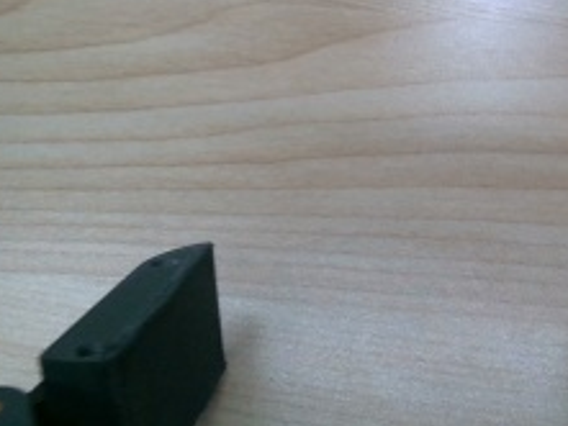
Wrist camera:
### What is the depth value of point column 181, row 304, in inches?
approx. 3.1 inches

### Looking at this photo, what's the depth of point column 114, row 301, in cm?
approx. 7.4 centimeters

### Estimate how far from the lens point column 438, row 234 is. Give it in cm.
approx. 11.2 centimeters

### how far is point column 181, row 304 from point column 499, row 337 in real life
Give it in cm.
approx. 5.8 centimeters

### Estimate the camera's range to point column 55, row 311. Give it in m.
approx. 0.116 meters

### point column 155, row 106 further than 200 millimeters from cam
no

